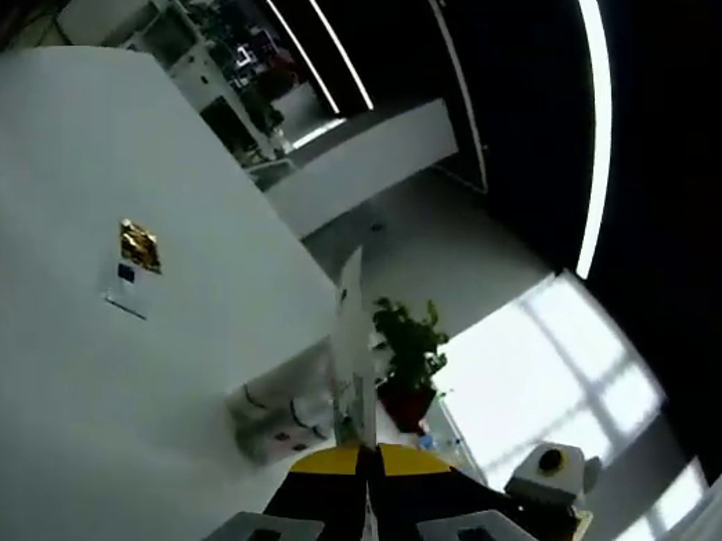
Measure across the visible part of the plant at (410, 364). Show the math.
Actual size: about 27.2 cm
Edges: (410, 317), (410, 390)
Size in the image = 390 - 317 = 73 px
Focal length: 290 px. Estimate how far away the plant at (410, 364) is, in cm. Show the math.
Depth = focal length * actual size / size in the image = 290 * 27.2 / 73 = 108.1 cm
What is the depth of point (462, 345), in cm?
256.1
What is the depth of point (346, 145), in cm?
256.0
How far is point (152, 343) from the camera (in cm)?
23.4
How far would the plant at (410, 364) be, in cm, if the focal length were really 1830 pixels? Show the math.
Depth = focal length * actual size / size in the image = 1830 * 27.2 / 73 = 681.9 cm
